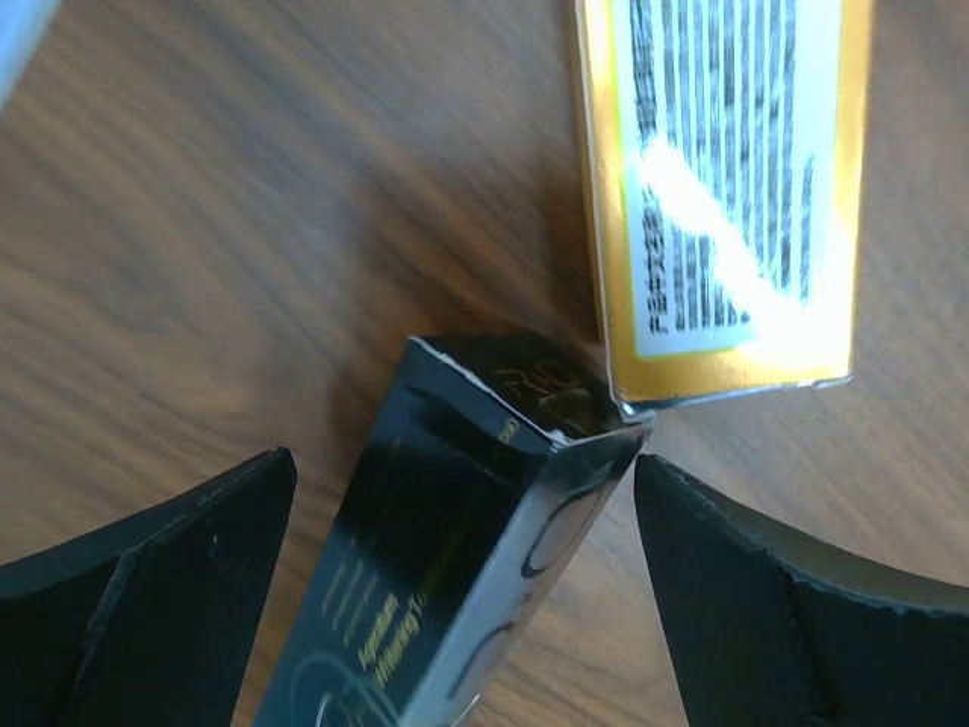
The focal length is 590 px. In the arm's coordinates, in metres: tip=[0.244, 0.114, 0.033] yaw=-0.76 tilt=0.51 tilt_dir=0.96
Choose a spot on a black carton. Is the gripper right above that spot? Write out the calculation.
Black carton: at (500, 447)
Going straight down, the gripper lands at: (461, 465)
Error right in the picture ≈ 0.012 m
Error up in the picture ≈ 0.025 m
Picture right, in the arm's axes = (cos(yaw), sin(yaw)) = (cos(-0.76), sin(-0.76)) = (0.725, -0.689)
Picture up, in the arm's axes = (-sin(yaw), cos(yaw)) = (0.689, 0.725)
Move = error right * picture right + error up * picture up = 0.012 * (0.725, -0.689) + 0.025 * (0.689, 0.725) = (0.026, 0.010) m
New position = tip + move = (0.244, 0.114) + (0.026, 0.010) = (0.270, 0.124) m
Distance to move = sqrt(0.026^2 + 0.010^2) = 0.028 m
Lined up (within 0.02 m)? 0.028 >= 0.02, so no
